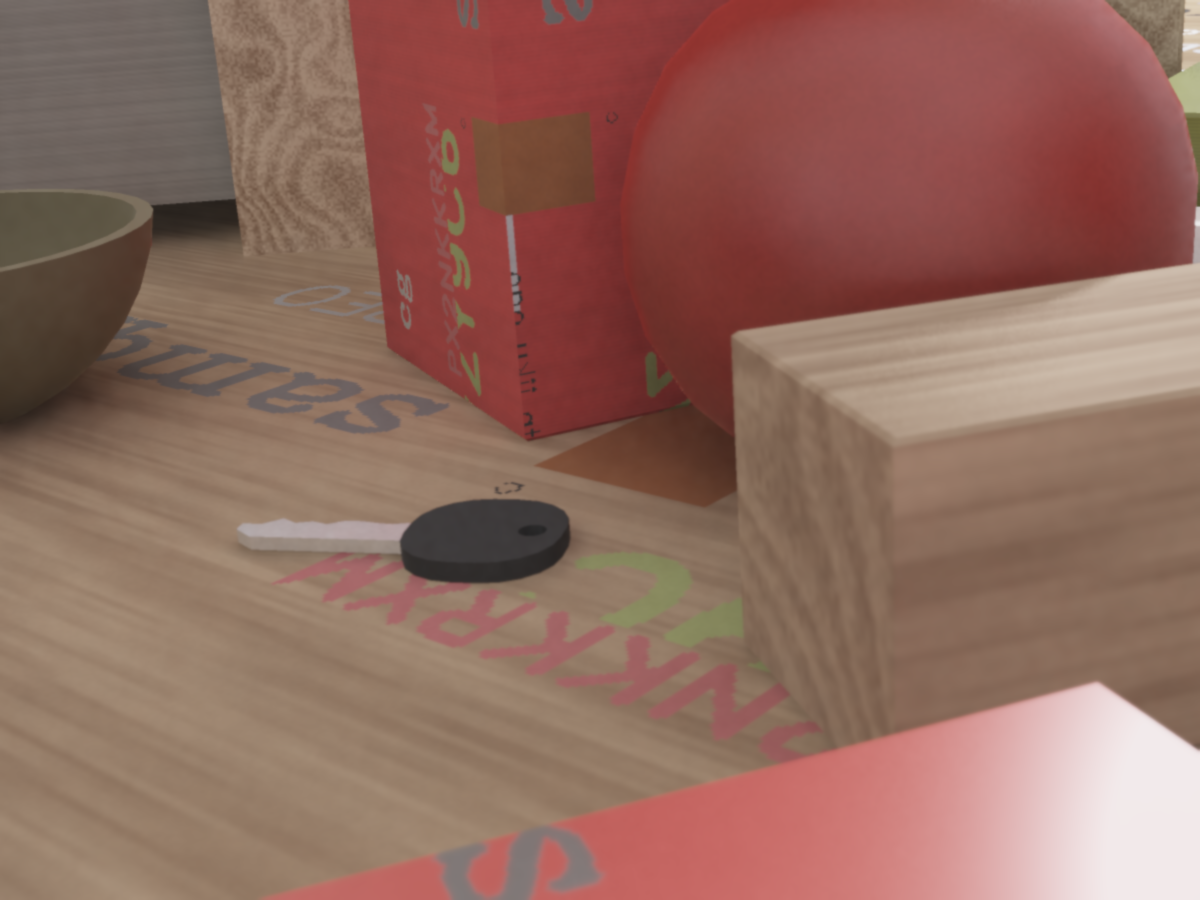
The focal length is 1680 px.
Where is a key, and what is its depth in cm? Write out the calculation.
Pixel: (439, 539)
Edges: (238, 541), (569, 541)
Size in pixels = 569 - 238 = 331 px
Real size ≈ 4.8 cm
Distance = focal length × real size / size in pixels = 1680 × 4.8 / 331 = 24.4 cm
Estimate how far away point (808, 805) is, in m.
0.12
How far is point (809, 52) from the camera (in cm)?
21.0
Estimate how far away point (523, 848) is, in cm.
11.4
